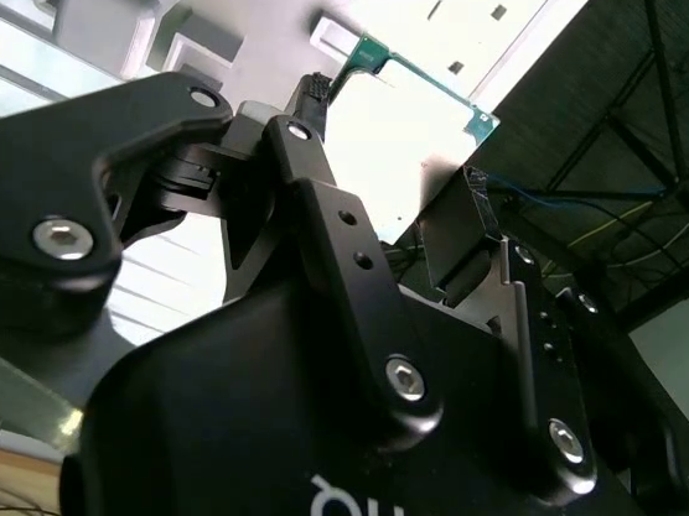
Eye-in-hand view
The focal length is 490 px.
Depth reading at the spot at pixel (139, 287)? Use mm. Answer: 449mm.
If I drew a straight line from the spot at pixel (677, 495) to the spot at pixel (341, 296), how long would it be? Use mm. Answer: 72mm.
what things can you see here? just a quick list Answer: black gripper, flat green-edged board, white and grey surfaces, cables, dark frame
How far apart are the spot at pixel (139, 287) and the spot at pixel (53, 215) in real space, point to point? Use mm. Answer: 412mm.
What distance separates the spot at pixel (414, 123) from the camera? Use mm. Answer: 149mm.
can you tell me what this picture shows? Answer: it's a close-up of a black robot gripper with its fingers around a bright, green-edged board, with pale surfaces and a dark area with cables behind it.
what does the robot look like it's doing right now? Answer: it seems to be gripping or handling a flat board with green edges.
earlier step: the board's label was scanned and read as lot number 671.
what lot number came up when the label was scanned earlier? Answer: the scanned lot number was 671.
